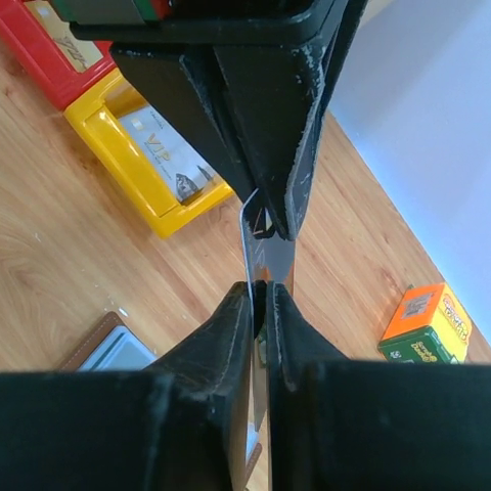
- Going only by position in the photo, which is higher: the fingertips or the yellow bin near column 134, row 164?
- the yellow bin near column 134, row 164
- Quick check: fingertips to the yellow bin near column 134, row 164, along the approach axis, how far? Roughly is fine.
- ~17cm
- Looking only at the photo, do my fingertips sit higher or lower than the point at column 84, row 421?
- higher
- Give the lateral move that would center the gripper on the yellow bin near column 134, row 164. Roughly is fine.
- left 9cm
